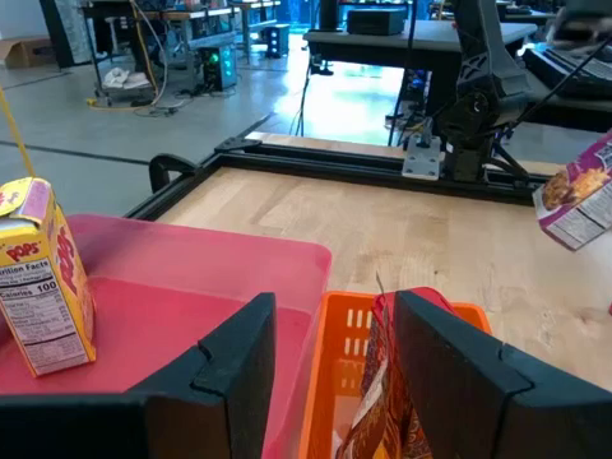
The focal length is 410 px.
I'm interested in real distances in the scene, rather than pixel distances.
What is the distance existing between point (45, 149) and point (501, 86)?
3.356m

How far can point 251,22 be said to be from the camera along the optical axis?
18.687ft

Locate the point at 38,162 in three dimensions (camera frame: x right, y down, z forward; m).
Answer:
(-1.871, -0.468, 2.820)

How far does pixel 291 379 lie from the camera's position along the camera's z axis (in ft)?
0.989

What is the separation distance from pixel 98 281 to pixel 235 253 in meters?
0.148

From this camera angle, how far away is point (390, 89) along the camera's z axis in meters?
4.546

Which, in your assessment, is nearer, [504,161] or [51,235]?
[51,235]

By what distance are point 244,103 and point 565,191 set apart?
401.3 cm

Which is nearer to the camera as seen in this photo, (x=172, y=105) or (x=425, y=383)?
(x=425, y=383)

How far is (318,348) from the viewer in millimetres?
249

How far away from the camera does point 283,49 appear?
18.935 ft

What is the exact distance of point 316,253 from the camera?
1.178 ft

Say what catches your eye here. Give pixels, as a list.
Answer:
- red packet (374, 381)

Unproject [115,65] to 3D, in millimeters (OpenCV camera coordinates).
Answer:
(-2180, -1872, 4646)

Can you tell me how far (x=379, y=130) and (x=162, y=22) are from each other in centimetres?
250.5

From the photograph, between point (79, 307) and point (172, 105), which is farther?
point (172, 105)

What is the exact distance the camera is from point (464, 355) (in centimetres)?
7.1

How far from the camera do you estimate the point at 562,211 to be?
394 millimetres
